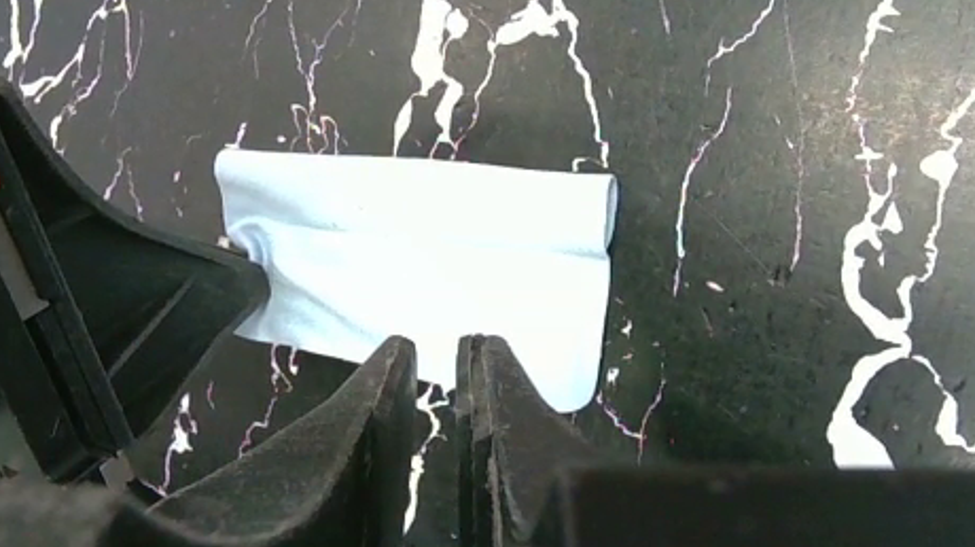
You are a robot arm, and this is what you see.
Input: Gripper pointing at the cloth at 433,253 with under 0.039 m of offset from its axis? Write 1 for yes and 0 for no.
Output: 0
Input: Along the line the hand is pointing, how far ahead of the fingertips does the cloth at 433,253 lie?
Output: 7.7 cm
